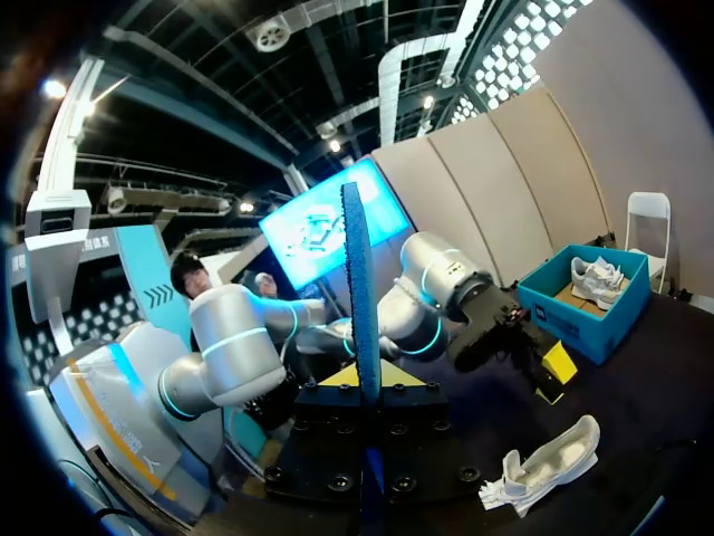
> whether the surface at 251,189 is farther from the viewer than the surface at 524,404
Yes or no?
yes
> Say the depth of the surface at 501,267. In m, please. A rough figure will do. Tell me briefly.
Close to 2.2 m.
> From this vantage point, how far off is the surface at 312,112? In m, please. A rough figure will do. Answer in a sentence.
I'd say 4.2 m.
